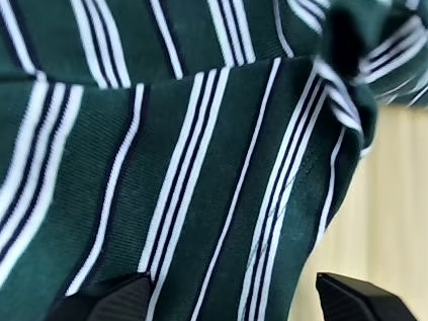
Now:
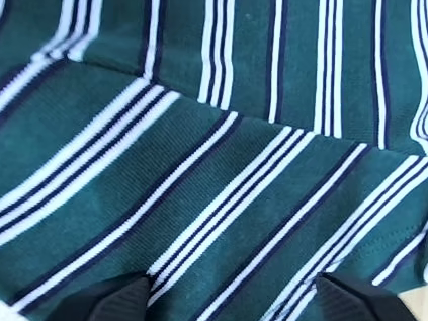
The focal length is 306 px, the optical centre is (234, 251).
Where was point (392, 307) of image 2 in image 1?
on the gripper
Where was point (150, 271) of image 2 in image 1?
moved
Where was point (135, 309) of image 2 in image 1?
on the gripper
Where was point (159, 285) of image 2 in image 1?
moved
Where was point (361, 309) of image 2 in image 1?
on the gripper
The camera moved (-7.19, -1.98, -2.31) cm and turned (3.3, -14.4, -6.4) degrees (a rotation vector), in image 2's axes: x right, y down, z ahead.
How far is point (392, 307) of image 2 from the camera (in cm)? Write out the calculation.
In image 1: it moves with the camera, so can't triangulate
Depth: about 6.9 cm
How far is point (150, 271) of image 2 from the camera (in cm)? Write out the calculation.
In image 1: it moved, so can't triangulate
Depth: about 9.9 cm
